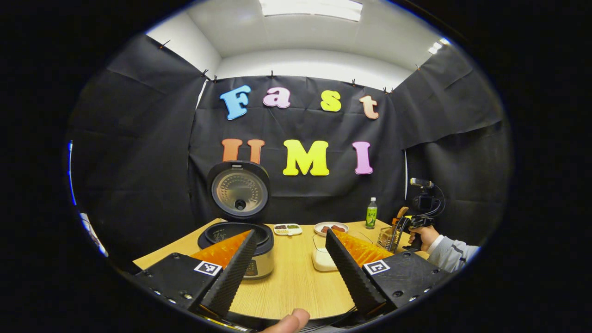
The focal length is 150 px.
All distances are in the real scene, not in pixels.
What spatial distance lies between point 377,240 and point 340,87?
1.410 meters

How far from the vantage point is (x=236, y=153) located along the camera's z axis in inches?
40.01

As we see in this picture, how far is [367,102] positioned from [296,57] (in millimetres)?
944

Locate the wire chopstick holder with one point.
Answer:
(385,238)

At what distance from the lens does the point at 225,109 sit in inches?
40.18

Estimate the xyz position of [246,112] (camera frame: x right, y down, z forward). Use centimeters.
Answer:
(-39.4, -50.3, 104.8)

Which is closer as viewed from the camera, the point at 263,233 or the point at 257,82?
the point at 263,233

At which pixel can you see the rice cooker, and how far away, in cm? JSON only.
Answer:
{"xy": [264, 262], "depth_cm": 30.0}

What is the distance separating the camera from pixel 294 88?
110.9 centimetres

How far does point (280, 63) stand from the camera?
1.125 m

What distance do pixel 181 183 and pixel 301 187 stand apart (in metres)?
0.899

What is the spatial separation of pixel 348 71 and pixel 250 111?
1.145m

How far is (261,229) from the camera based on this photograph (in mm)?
451

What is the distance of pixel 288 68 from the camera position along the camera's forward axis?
3.688 feet

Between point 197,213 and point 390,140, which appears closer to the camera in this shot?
point 197,213

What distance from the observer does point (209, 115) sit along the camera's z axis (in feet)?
3.239

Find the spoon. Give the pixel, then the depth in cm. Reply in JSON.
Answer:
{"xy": [401, 212], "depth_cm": 44.1}

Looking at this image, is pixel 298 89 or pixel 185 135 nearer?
pixel 185 135

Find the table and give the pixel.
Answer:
(296,286)

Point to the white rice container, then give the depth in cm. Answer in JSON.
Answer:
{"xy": [323, 259], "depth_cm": 39.8}

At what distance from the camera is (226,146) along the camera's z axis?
100.5 centimetres

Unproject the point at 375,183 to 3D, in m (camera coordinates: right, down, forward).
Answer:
(0.658, 0.144, 1.085)
